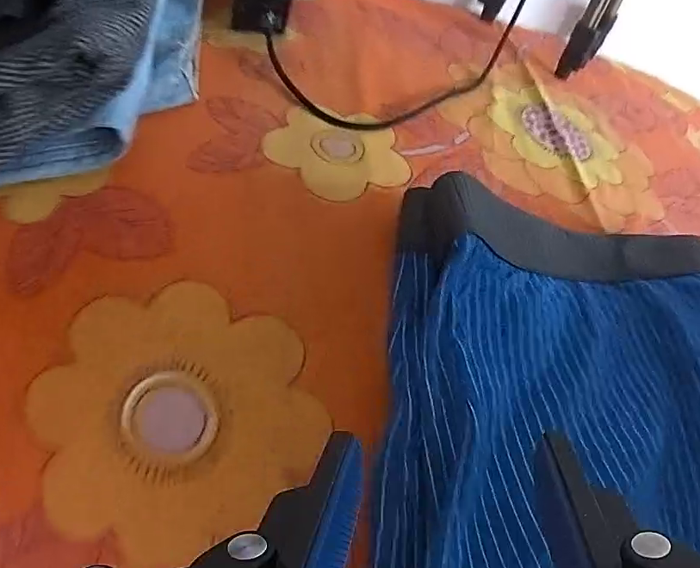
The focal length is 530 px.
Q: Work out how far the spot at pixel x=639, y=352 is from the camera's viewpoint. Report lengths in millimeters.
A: 197 millimeters from the camera.
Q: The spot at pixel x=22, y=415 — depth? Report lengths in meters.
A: Looks like 0.150 meters.
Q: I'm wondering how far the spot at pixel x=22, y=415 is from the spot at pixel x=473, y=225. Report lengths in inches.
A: Best guess: 7.1 inches.
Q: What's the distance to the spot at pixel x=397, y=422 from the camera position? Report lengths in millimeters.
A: About 165 millimeters.
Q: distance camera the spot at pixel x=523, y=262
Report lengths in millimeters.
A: 212 millimeters from the camera.
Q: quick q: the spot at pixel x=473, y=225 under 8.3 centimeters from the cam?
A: Nope.
